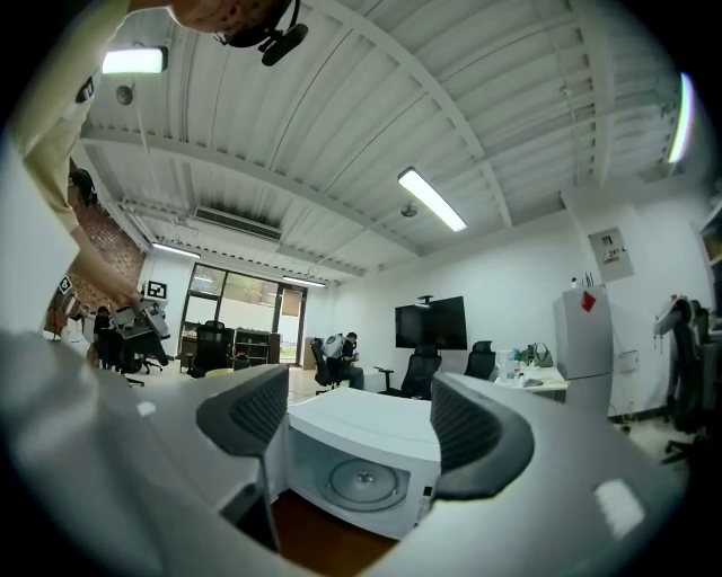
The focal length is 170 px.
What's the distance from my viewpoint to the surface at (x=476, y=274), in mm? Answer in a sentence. Looking through the camera, the surface at (x=476, y=274) is about 2569 mm away.
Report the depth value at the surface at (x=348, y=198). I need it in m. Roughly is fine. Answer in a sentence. The estimated depth of the surface at (x=348, y=198) from the camera is 2.37 m.
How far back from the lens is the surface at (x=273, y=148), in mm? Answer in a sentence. The surface at (x=273, y=148) has a depth from the camera of 1552 mm.
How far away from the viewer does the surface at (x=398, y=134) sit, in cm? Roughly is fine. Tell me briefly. The surface at (x=398, y=134) is at a depth of 146 cm.
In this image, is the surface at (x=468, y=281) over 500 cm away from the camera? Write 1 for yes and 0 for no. 0
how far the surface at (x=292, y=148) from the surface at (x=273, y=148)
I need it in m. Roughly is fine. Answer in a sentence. The 3D distance between the surface at (x=292, y=148) and the surface at (x=273, y=148) comes to 0.23 m.
